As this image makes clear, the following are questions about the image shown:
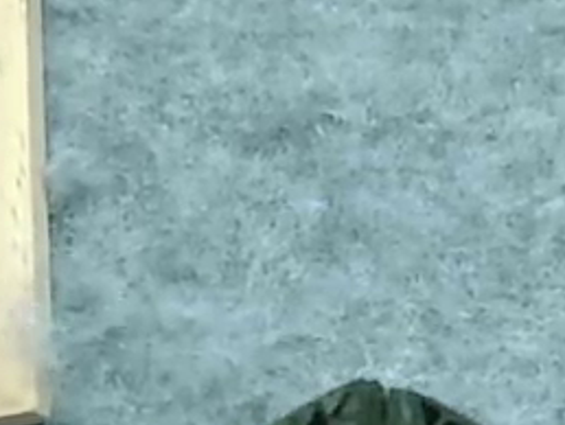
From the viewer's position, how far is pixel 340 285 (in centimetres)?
16.6

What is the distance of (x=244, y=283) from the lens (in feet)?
0.551

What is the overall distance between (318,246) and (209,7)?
0.172 feet

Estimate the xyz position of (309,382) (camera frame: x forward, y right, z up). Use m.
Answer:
(0.160, 0.004, -0.027)

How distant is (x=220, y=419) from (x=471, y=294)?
1.79 inches

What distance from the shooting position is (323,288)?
6.55 inches

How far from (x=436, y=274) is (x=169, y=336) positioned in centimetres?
4.5

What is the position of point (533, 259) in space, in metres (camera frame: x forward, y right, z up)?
(0.165, 0.043, -0.008)

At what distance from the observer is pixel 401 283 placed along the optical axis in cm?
16.5

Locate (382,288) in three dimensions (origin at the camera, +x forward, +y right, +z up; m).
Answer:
(0.165, 0.017, -0.013)

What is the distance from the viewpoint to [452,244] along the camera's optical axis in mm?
167

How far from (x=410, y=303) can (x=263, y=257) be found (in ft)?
0.085

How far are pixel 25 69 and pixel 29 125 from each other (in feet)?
0.035

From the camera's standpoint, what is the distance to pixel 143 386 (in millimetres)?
163

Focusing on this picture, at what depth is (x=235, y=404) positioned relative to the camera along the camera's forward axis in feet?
0.525

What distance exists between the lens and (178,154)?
0.179m

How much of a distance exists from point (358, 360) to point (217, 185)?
4.0 centimetres

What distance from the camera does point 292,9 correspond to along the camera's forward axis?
7.42 inches
